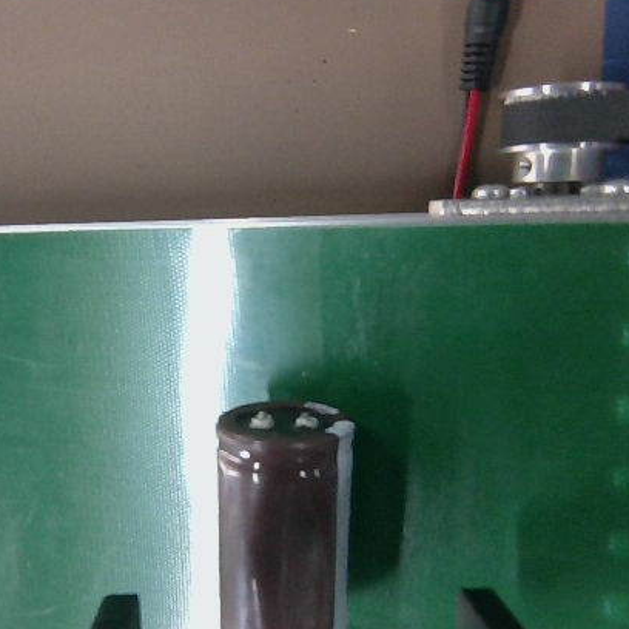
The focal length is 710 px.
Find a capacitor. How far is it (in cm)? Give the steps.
Location: (285, 452)
Edge pixels: (219, 532), (347, 532)
Span in pixels = 347 − 219 = 128 px
Actual span ≈ 2.9 cm
Depth = focal length × actual span / span in pixels = 710 × 2.9 / 128 = 16.1 cm
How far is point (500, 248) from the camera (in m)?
0.151
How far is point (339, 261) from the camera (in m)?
0.164
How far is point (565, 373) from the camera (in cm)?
15.1
